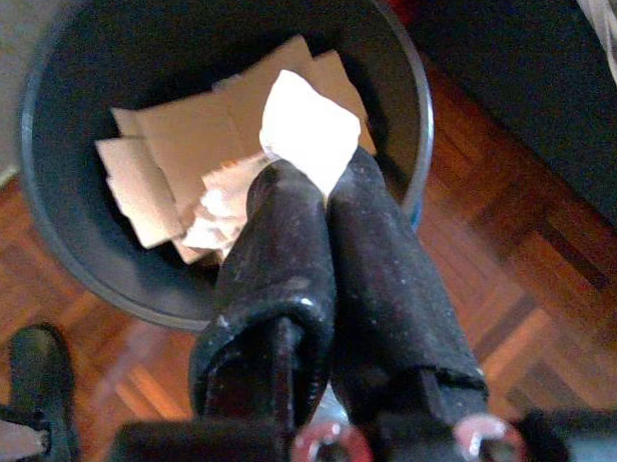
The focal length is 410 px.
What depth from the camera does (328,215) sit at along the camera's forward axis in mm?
70

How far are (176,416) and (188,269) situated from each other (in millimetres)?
292

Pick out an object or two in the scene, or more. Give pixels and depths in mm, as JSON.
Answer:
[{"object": "bin", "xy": [46, 219], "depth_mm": 254}]

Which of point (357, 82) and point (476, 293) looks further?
point (476, 293)

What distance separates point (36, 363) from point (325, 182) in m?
0.594

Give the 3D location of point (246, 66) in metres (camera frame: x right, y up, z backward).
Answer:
(-0.065, 0.171, -0.410)

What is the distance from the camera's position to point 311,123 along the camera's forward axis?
0.080m

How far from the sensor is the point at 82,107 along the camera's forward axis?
317 mm

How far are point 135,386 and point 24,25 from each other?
45.1 centimetres

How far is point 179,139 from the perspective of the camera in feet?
1.271

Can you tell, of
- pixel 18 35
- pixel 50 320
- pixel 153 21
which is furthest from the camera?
pixel 50 320

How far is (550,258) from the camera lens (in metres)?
0.570

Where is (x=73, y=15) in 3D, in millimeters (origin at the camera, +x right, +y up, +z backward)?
(-171, 157, -284)

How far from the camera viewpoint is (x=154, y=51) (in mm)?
364

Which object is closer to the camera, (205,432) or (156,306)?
(205,432)

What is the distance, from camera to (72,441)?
51.3cm

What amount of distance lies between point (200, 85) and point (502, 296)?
0.481 metres

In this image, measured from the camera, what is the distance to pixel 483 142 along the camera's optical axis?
0.572m
